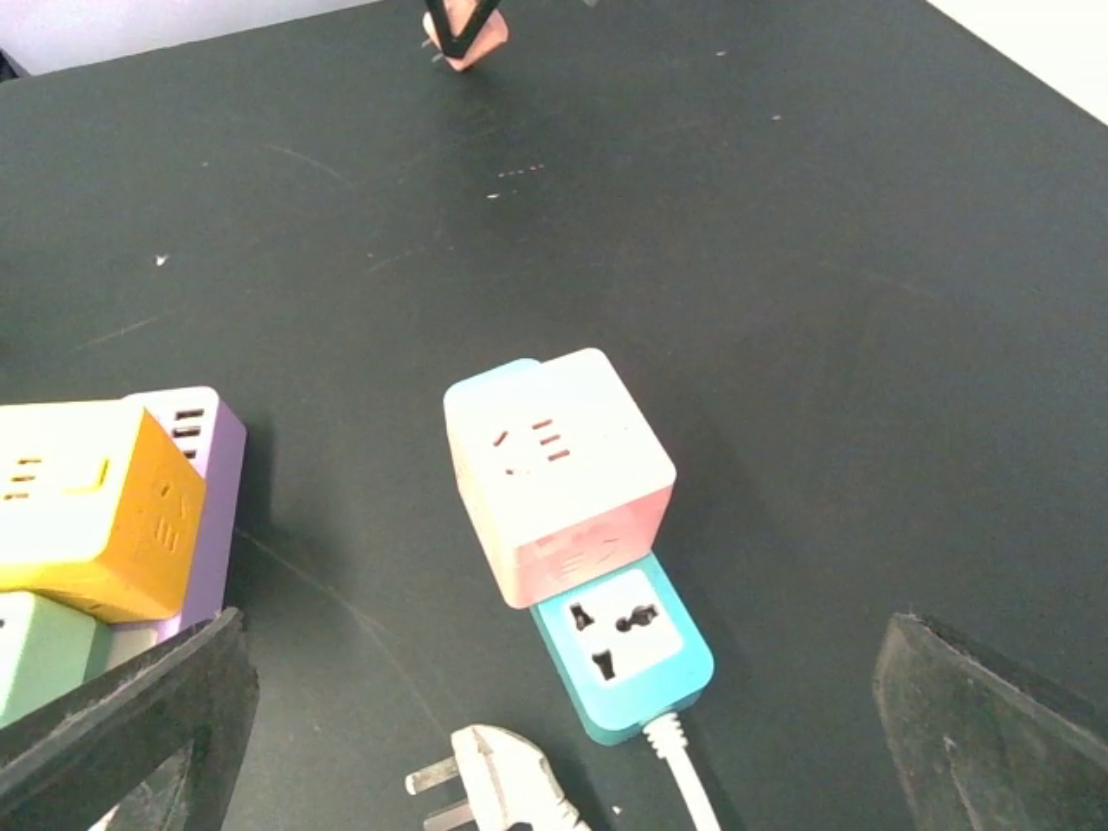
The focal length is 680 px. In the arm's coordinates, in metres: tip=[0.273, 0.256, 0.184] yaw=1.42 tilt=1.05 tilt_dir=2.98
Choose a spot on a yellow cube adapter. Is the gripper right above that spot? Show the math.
Yellow cube adapter: pixel (101, 497)
Going straight down, the gripper lands at: (559, 782)
Error right in the image ≈ -0.144 m
Error up in the image ≈ 0.071 m
Image right, in the arm's axes = (cos(yaw), sin(yaw)) = (cos(1.42), sin(1.42)) = (0.150, 0.989)
Image up, in the arm's axes = (-sin(yaw), cos(yaw)) = (-0.989, 0.150)
Move = error right × image right + error up × image up = -0.144 × (0.150, 0.989) + 0.071 × (-0.989, 0.150) = (-0.092, -0.132) m
New position = tip + move = (0.273, 0.256) + (-0.092, -0.132) = (0.181, 0.124) m
Distance to move = √((-0.092)² + (-0.132)²) = 0.161 m
Lined up (within 0.02 m)? 0.161 ≥ 0.02, so no
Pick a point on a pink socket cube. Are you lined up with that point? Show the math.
Pink socket cube: pixel (563, 468)
Going straight down, the gripper lands at: (559, 782)
Error right in the image ≈ 0.001 m
Error up in the image ≈ 0.079 m
Image right, in the arm's axes = (cos(yaw), sin(yaw)) = (cos(1.42), sin(1.42)) = (0.150, 0.989)
Image up, in the arm's axes = (-sin(yaw), cos(yaw)) = (-0.989, 0.150)
Move = error right × image right + error up × image up = 0.001 × (0.150, 0.989) + 0.079 × (-0.989, 0.150) = (-0.078, 0.013) m
New position = tip + move = (0.273, 0.256) + (-0.078, 0.013) = (0.195, 0.269) m
Distance to move = √((-0.078)² + 0.013²) = 0.079 m
Lined up (within 0.02 m)? 0.079 ≥ 0.02, so no
